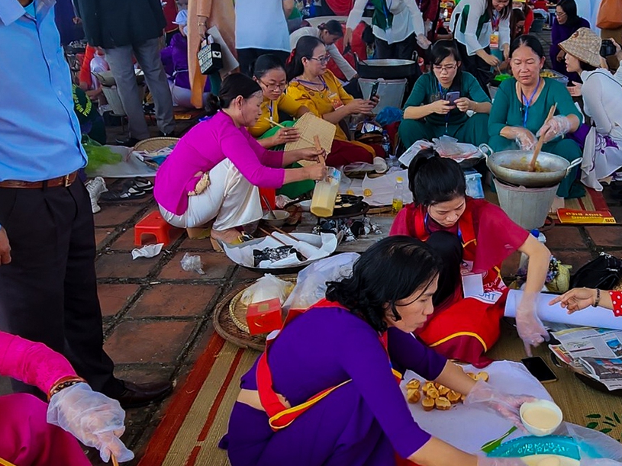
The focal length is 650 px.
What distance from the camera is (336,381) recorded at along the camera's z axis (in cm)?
192

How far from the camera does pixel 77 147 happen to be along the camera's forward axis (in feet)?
8.09

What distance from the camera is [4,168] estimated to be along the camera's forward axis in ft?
7.41

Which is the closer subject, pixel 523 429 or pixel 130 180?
pixel 523 429

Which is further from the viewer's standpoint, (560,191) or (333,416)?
(560,191)

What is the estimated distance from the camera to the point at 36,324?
2430 mm

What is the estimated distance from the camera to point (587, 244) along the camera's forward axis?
13.1ft

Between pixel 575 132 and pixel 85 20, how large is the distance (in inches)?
165

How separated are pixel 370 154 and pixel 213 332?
2437mm

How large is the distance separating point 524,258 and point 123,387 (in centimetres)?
215

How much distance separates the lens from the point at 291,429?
1989 mm

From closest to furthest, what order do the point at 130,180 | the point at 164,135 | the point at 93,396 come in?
the point at 93,396
the point at 130,180
the point at 164,135

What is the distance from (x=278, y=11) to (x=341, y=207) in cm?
240

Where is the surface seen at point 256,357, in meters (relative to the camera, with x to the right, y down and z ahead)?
(-0.24, 0.60, 3.09)

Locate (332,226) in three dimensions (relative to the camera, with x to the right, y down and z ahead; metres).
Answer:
(0.17, -0.03, 4.28)

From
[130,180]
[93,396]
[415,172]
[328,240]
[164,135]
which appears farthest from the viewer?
[164,135]

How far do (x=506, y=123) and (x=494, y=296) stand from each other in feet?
6.39

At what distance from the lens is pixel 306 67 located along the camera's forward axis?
519 centimetres

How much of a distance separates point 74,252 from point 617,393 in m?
2.26

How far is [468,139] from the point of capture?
499 cm

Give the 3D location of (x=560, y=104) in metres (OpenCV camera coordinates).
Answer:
(1.70, -0.86, 4.25)

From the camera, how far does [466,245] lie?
2.95 meters

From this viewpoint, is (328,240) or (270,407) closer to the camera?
(270,407)
